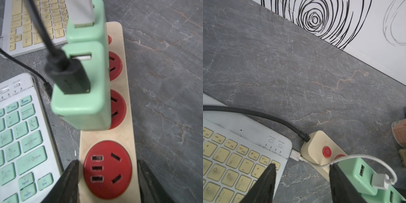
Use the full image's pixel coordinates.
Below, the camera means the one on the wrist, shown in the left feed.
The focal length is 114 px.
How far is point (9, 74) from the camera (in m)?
0.162
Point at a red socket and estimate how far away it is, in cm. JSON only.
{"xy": [108, 169], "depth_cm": 8.5}
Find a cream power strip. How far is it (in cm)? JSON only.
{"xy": [122, 137], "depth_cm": 9.5}
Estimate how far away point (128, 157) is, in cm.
8.7
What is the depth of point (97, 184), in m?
0.082
